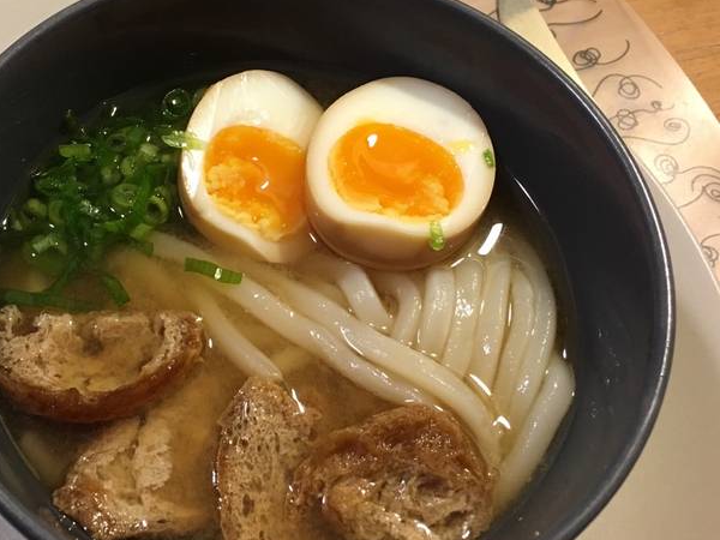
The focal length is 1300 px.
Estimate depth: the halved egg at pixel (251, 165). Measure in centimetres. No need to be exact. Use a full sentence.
From the lens, the halved egg at pixel (251, 165) is about 32 centimetres away.
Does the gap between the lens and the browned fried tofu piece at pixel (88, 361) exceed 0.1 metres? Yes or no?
Yes.
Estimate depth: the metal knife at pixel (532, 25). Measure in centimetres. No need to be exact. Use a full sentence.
The distance between the lens and the metal knife at pixel (532, 25) is 37 centimetres.
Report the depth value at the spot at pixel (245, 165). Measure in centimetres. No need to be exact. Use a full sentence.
In this image, the depth of the spot at pixel (245, 165) is roughly 32 centimetres.
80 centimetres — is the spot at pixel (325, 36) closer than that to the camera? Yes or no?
Yes.
